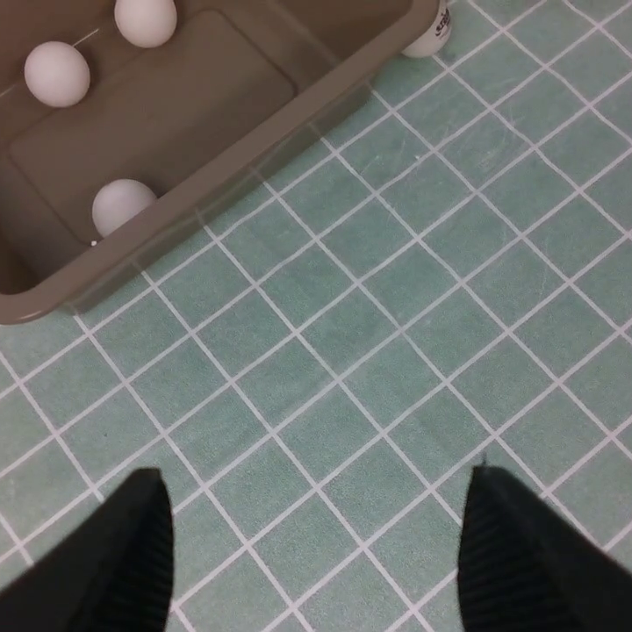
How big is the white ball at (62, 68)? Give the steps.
Physical size ≈ 3.9 cm
Endpoints: (35, 96), (79, 52)
Size in pixels = √((79 - 35)² + (96 - 52)²) = 62 px
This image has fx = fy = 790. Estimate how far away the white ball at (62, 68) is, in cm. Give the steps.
Distance = focal length × physical size / size in pixels = 790 × 3.9 / 62 = 49.7 cm
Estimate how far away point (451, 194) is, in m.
0.489
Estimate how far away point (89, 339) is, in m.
0.461
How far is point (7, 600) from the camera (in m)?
0.080
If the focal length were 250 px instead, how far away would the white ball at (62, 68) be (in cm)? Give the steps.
Distance = focal length × physical size / size in pixels = 250 × 3.9 / 62 = 15.7 cm
